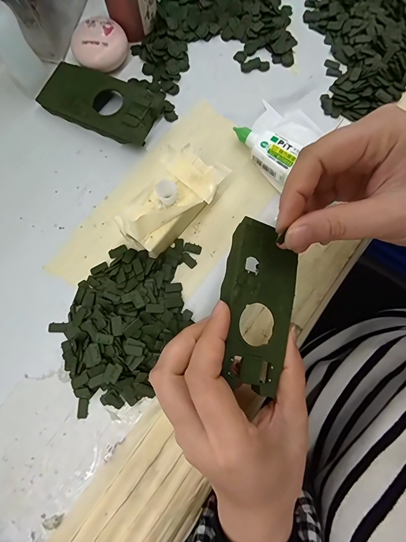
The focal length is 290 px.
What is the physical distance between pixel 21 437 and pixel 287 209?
24.4 centimetres

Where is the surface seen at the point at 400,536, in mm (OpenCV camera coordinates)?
(111, 149, 164)

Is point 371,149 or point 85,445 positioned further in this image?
point 85,445

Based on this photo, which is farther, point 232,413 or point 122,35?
point 122,35

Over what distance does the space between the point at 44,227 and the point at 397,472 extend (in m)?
0.31

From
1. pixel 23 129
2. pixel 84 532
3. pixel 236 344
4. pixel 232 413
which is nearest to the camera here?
pixel 232 413

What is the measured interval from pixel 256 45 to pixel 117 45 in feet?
0.42

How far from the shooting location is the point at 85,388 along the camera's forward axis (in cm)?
21.5

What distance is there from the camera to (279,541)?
178mm

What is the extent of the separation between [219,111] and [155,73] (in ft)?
0.23

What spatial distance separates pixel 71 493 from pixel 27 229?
0.20m

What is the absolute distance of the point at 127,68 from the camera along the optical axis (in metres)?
0.27

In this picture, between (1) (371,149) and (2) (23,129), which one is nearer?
(1) (371,149)

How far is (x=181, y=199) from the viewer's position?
0.21 meters

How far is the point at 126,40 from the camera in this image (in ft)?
0.87

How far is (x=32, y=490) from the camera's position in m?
0.21

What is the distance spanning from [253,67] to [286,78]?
1.27 inches

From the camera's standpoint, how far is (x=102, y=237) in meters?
0.24

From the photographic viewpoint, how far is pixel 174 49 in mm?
270

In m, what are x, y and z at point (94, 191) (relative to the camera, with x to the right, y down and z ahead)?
(-0.093, -0.068, 0.250)

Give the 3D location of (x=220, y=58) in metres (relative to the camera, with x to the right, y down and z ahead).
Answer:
(0.016, -0.201, 0.276)

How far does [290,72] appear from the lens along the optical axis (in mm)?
272

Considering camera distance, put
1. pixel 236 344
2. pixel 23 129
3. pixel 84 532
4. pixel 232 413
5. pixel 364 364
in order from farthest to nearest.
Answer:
1. pixel 364 364
2. pixel 23 129
3. pixel 84 532
4. pixel 236 344
5. pixel 232 413
